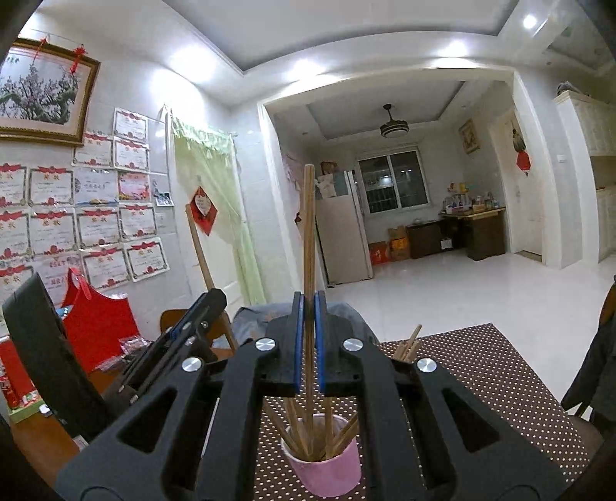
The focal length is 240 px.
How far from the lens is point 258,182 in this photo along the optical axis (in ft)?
7.430

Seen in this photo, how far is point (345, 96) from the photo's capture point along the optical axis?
2.787 meters

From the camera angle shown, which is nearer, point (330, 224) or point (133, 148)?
point (133, 148)

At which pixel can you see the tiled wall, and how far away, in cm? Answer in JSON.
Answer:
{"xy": [144, 90], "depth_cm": 107.9}

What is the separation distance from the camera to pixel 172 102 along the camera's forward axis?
136.9cm

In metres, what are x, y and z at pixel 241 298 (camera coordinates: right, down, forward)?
(-0.626, 0.564, 2.131)

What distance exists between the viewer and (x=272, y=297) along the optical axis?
7.674 feet

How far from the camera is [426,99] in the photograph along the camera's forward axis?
115.96 inches

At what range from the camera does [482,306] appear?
1.666 meters

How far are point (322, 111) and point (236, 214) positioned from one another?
82.26 inches

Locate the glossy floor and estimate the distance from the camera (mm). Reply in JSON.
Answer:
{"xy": [462, 281], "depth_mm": 2352}

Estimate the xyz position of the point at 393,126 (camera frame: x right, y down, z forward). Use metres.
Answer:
(1.230, -1.629, 3.041)

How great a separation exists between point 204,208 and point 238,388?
1.995 m

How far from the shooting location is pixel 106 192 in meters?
0.846

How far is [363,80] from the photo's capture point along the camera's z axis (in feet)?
6.549

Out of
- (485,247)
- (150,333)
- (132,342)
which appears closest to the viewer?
(132,342)

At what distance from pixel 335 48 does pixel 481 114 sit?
106.90 inches

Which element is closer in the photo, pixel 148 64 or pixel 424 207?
pixel 148 64

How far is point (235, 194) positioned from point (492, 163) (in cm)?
369.6
